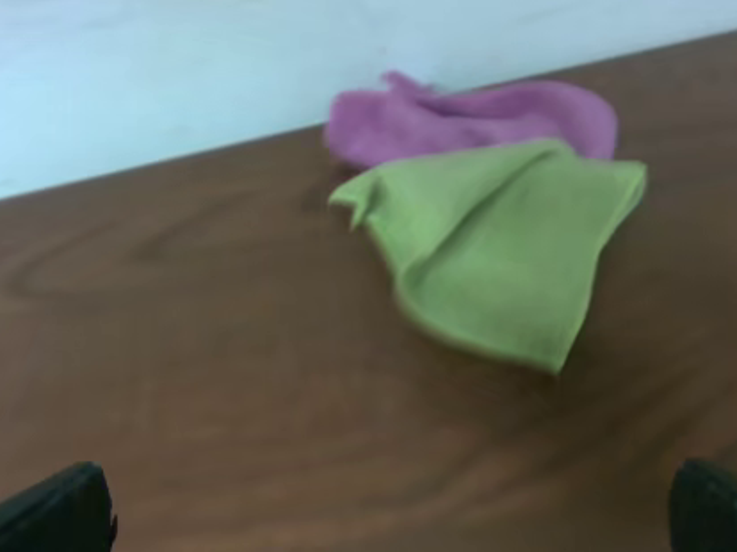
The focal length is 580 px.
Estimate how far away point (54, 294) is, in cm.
43.5
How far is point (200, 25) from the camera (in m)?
0.446
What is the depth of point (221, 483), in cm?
33.3
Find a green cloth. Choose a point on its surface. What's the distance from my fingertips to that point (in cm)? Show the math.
Where the fingertips would meet: at (379, 507), depth ≈ 9.5 cm
Green cloth: at (490, 219), depth ≈ 36.1 cm
Ahead = object depth - fingertip depth = 36.1 - 9.5 = 26.6 cm
Right of the fingertips ≈ 6.8 cm
Down from the fingertips ≈ -8.1 cm
Total distance = √(ahead² + right² + down²) = √(26.6² + 6.8² + (-8.1)²) = 28.6 cm
